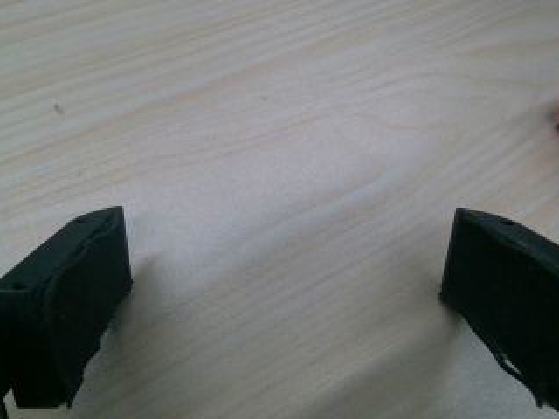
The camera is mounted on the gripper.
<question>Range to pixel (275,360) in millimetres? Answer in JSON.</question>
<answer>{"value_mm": 92}</answer>
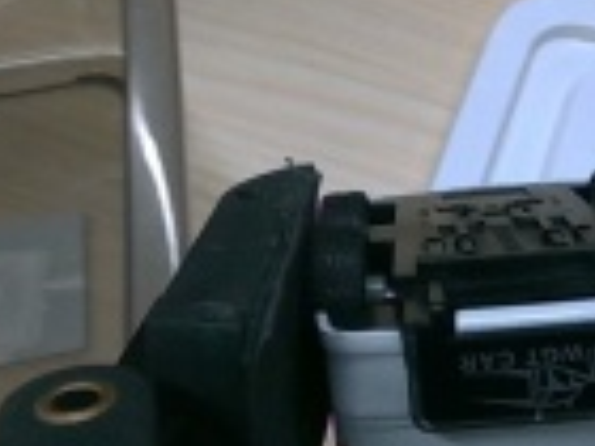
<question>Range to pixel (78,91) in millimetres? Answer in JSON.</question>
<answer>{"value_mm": 350}</answer>
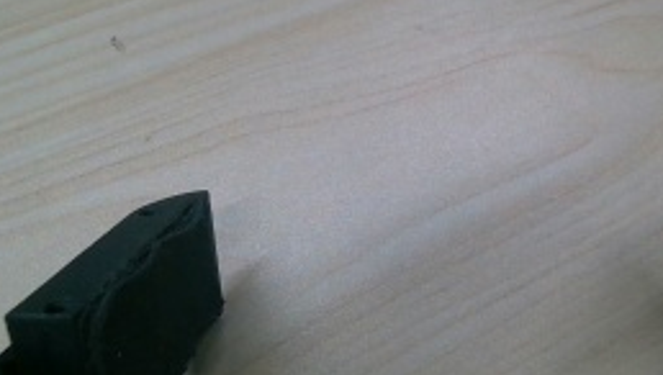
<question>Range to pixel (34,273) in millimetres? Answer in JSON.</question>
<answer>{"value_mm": 112}</answer>
